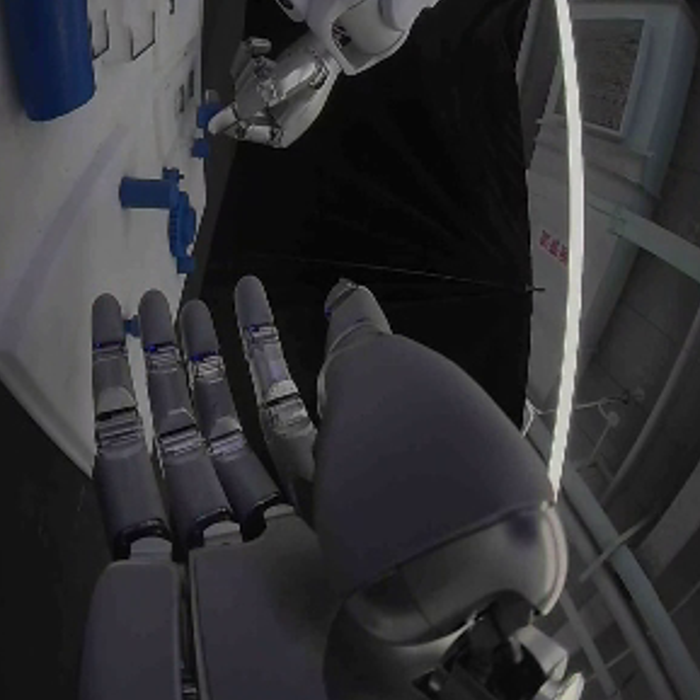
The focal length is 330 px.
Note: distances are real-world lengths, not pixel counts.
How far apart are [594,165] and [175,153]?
2726 mm

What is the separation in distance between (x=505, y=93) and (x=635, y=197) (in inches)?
56.10

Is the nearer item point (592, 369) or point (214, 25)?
point (214, 25)

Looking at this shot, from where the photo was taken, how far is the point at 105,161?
135 mm

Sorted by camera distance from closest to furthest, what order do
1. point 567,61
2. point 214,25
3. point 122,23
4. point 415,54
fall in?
point 122,23 < point 214,25 < point 415,54 < point 567,61

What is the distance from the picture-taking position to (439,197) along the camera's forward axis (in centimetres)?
100.4

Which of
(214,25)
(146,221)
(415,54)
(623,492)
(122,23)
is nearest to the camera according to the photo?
(122,23)

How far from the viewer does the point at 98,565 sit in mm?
160

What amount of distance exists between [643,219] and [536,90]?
145.2 cm

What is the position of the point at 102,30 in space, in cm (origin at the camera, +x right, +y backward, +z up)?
(-12.5, -10.2, 12.4)

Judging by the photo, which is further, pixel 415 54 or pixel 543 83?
pixel 543 83

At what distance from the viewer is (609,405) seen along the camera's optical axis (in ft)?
6.856

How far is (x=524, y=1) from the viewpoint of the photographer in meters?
0.954

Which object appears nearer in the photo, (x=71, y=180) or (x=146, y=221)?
(x=71, y=180)

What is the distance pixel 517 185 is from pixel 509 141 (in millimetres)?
147

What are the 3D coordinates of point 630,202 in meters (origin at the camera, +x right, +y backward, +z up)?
(1.932, -1.645, 0.771)

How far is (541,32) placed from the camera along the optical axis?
2.047m

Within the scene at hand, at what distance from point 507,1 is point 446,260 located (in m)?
0.959

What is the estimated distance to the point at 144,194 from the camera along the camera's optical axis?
158 mm

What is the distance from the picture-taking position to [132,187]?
0.155 meters

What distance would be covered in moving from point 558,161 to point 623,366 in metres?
1.495

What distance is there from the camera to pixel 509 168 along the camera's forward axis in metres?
1.131

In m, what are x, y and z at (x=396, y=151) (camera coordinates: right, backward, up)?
(0.139, -0.902, 0.477)
